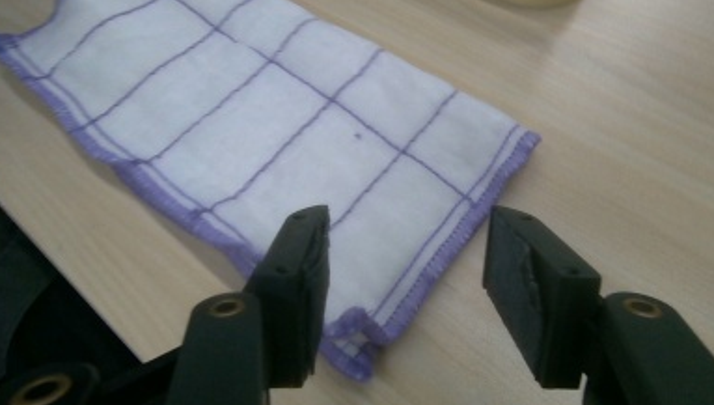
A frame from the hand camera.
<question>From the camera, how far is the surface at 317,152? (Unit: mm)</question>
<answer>194 millimetres</answer>
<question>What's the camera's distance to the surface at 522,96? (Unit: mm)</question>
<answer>201 millimetres</answer>
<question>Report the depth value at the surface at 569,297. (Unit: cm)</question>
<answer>6.6 centimetres</answer>
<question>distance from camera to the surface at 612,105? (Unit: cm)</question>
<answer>19.4 centimetres</answer>
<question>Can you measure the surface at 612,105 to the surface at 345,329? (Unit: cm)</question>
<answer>16.6 centimetres</answer>
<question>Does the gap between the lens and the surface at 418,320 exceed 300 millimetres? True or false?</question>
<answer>False</answer>
